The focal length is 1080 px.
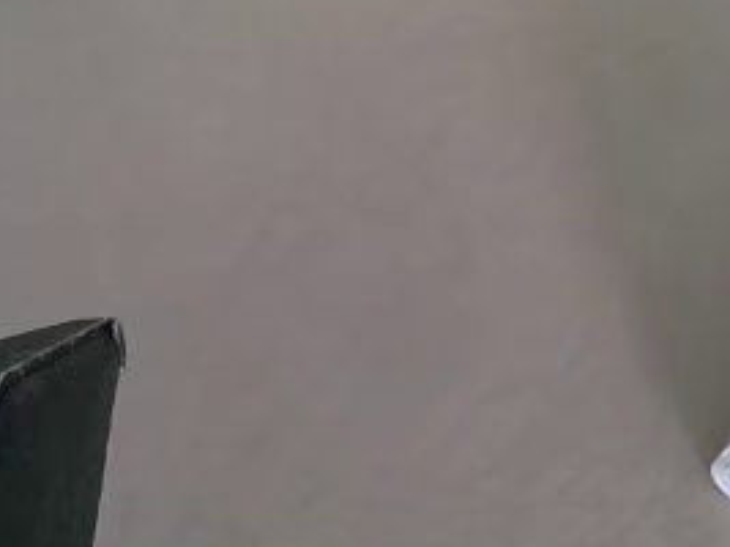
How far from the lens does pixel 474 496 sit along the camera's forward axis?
19.1 centimetres

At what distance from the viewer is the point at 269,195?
0.694ft

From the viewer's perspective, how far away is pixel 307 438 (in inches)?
7.54

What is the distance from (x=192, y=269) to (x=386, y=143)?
4.9 centimetres

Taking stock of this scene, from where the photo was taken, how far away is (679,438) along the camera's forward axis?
0.200 meters

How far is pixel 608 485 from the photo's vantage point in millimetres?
194

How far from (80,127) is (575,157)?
101 millimetres

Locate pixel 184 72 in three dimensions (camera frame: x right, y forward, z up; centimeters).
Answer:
(-3.7, 22.2, 4.2)

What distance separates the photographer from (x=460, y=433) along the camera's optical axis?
7.70 inches

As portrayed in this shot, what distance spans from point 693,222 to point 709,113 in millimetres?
29

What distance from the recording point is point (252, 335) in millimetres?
198

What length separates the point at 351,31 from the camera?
23.3cm

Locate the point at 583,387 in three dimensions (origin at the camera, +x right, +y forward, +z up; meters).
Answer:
(0.041, 0.203, -0.021)

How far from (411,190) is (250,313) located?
0.042 metres

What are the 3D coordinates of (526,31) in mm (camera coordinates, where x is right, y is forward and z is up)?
(36, 239, 54)

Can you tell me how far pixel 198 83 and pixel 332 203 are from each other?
0.126ft

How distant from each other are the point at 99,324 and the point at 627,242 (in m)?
0.142

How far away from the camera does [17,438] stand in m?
0.076
